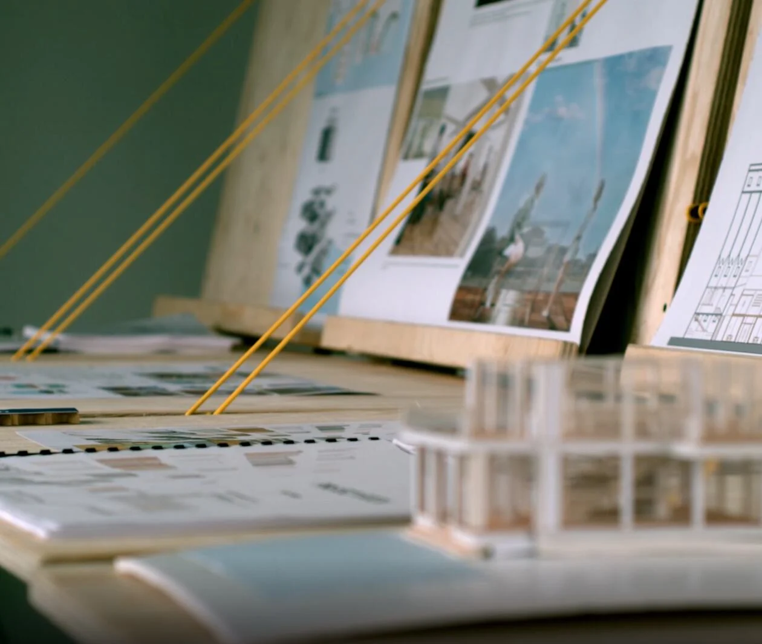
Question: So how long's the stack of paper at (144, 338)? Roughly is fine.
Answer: Estimated 0.3 meters.

